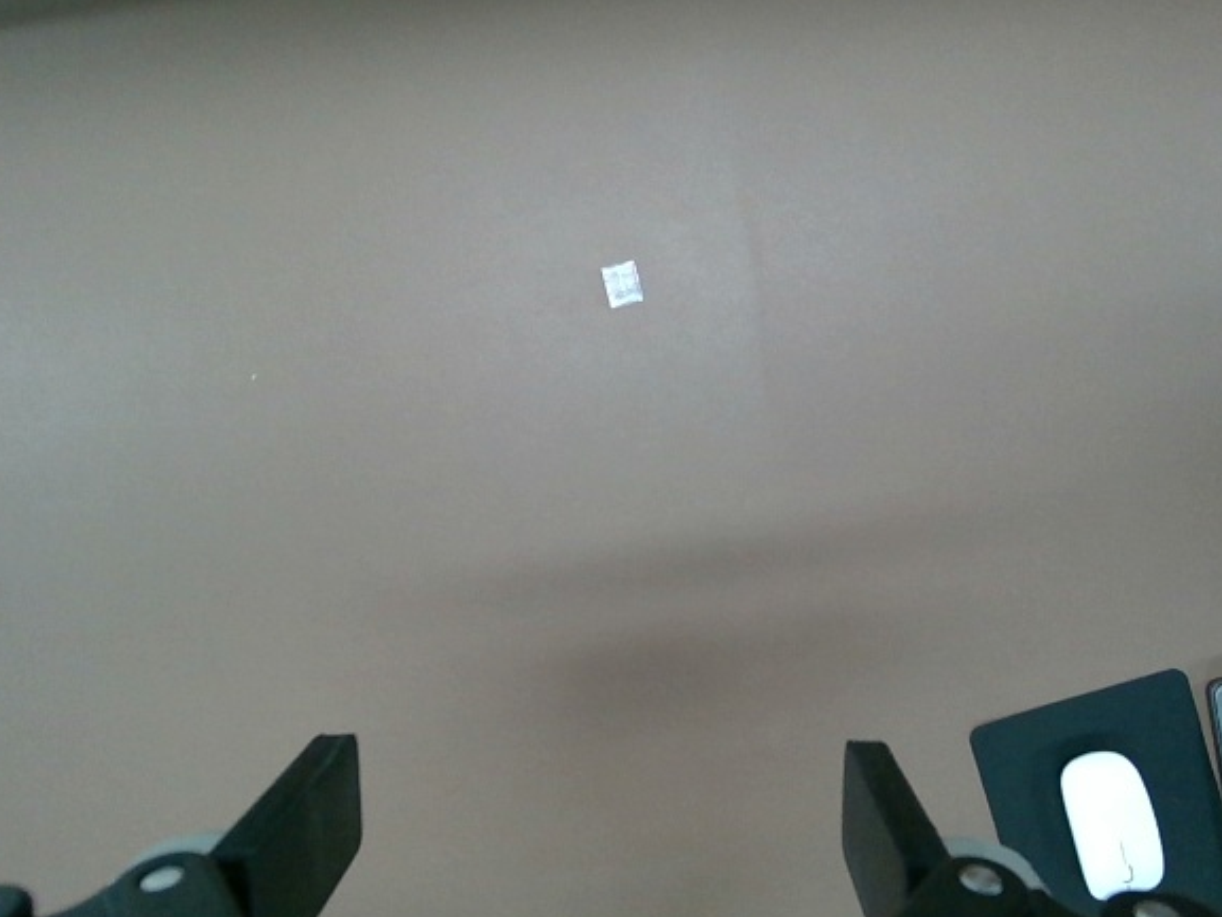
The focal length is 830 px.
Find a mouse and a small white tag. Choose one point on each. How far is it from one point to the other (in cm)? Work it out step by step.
Mouse: at (1112, 824), depth ≈ 58.6 cm
Small white tag: at (622, 277), depth ≈ 58.5 cm
Gap in the image plane ≈ 52.7 cm
Depth gap = 58.6 - 58.5 = 0.1 cm
Distance = √(gap in the image plane² + depth gap²) = √(52.7² + 0.1²) = 52.7 cm
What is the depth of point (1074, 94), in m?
0.561
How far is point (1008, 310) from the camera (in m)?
0.575
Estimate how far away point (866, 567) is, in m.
0.594
